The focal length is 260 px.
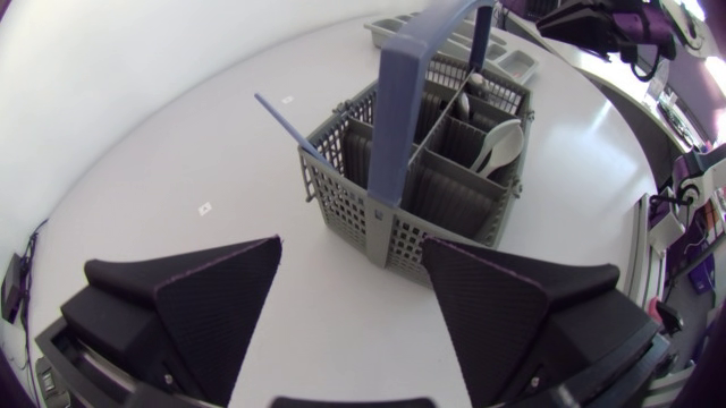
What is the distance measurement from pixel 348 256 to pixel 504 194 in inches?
6.26

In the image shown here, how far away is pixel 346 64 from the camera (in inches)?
19.36

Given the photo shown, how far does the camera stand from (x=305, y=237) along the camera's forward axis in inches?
10.54

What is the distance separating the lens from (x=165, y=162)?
1.164 ft

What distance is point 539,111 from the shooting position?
0.39 metres

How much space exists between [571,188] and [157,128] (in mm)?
761

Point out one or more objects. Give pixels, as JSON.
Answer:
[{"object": "white spoon", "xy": [498, 144]}, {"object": "thin blue rod", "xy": [281, 120]}]

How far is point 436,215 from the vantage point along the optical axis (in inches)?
8.40

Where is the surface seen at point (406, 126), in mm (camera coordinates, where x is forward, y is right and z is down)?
(107, 23, -25)

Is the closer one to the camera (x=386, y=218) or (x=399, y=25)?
(x=386, y=218)

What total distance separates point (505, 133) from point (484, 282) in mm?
162

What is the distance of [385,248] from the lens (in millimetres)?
198

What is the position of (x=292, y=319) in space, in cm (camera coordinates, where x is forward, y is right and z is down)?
(21.6, -5.7, 12.7)

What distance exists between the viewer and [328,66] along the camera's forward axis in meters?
0.49

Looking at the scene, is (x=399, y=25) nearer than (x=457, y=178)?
No

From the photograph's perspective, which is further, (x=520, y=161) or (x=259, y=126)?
(x=259, y=126)

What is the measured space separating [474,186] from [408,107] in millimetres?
111

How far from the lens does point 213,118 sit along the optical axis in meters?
0.41
